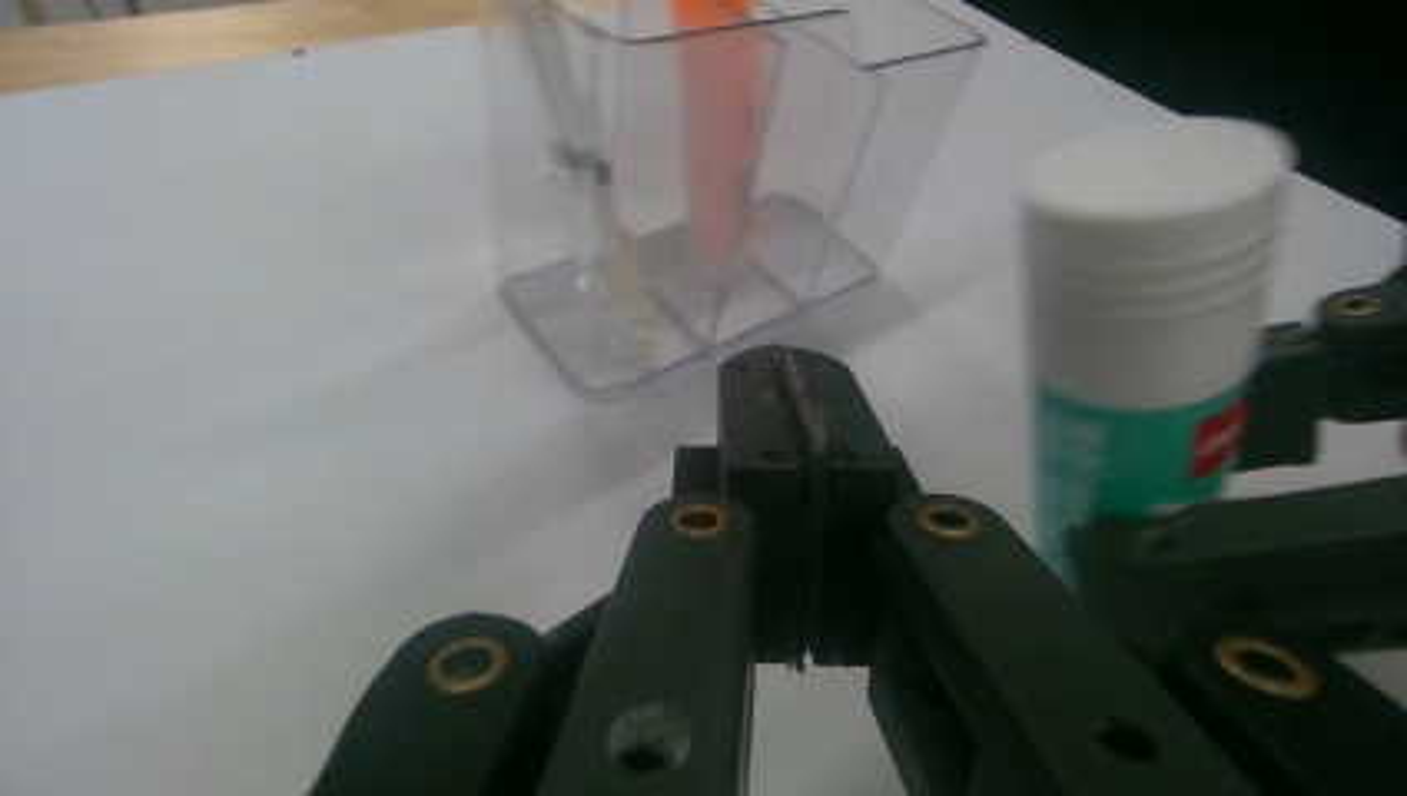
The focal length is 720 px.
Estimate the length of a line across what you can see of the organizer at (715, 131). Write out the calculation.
Real span: about 13.0 cm
Opposite edges: (492, 199), (910, 199)
Span in the image = 910 - 492 = 418 px
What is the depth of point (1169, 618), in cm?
8.6
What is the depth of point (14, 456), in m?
0.167
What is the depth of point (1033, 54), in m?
0.455
